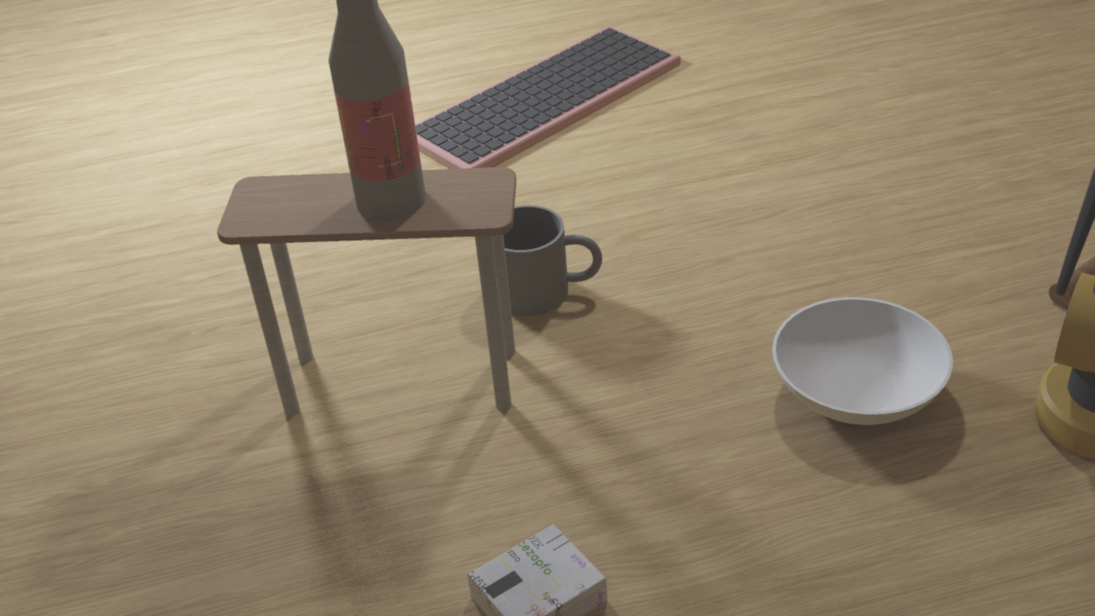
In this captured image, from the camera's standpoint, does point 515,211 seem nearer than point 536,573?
No

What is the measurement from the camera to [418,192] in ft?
3.550

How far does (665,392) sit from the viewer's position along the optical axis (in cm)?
120.1

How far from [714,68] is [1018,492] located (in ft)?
2.501

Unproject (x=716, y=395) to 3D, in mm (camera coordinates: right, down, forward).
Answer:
(156, 81, 1194)

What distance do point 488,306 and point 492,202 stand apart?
9.2cm

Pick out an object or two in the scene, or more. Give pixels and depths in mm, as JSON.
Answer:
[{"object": "bowl", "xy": [862, 359], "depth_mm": 1212}, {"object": "mug", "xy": [542, 265], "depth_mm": 1264}]

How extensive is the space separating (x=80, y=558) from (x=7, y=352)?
31.3cm

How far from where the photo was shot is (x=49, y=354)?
130.3cm

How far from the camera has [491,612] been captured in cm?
100.4

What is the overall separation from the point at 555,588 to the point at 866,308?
0.425 meters

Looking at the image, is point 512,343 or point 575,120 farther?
point 575,120

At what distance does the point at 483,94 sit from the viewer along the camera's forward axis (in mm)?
1618

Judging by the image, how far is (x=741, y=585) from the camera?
3.365 feet

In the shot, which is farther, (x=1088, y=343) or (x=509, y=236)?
(x=509, y=236)

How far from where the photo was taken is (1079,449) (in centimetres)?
110.1

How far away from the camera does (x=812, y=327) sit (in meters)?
1.216

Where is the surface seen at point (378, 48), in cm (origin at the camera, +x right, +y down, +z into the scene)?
(-12.9, -19.9, 99.1)
